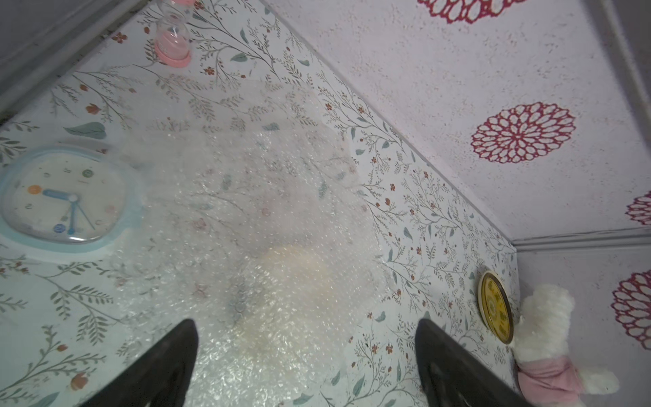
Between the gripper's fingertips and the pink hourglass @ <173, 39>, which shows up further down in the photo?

the gripper's fingertips

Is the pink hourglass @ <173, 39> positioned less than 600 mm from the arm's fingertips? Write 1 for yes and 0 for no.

1

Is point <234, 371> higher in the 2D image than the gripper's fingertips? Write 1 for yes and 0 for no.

0

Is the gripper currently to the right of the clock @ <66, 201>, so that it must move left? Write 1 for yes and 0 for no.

1

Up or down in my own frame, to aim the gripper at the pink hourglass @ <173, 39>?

up

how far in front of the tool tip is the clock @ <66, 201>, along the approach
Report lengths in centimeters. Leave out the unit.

12.0

